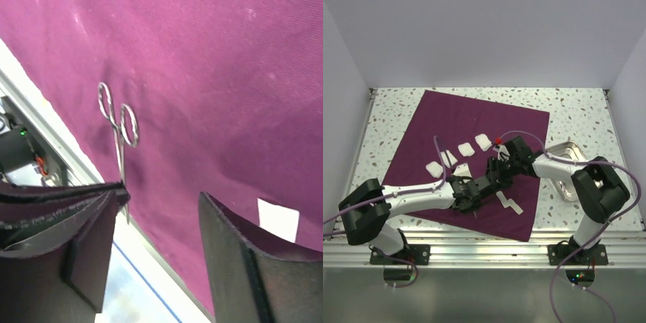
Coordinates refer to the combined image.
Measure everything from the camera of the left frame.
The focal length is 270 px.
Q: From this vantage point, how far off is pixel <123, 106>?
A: 20.9 centimeters
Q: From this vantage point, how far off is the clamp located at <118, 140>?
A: 23.8 centimeters
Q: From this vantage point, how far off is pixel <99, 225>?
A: 10.7 centimeters
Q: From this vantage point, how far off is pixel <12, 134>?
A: 40.4 centimeters
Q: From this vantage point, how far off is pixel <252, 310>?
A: 6.9 centimeters
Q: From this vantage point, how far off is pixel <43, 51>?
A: 27.9 centimeters
